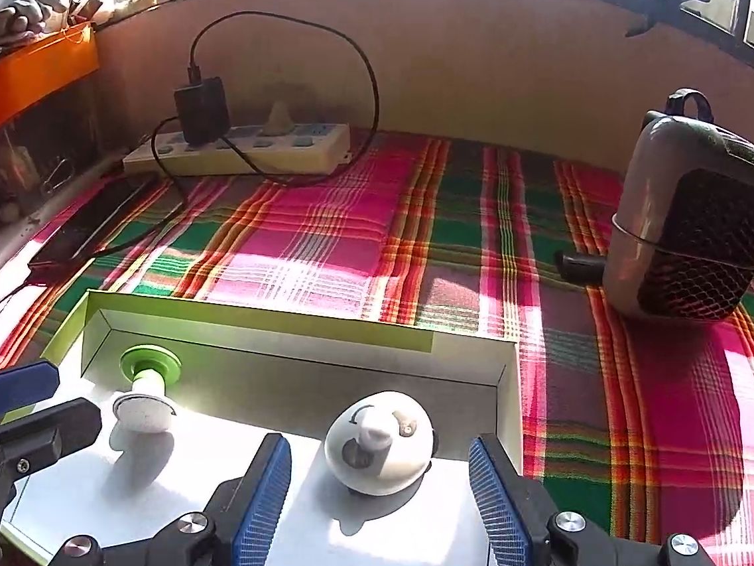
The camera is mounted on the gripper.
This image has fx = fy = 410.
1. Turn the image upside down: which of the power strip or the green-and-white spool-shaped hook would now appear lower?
The power strip.
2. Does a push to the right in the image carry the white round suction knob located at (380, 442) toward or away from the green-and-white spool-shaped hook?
Away from.
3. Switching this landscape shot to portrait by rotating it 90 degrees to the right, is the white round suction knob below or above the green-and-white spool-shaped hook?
Below.
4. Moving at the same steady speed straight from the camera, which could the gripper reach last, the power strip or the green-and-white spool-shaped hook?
The power strip.
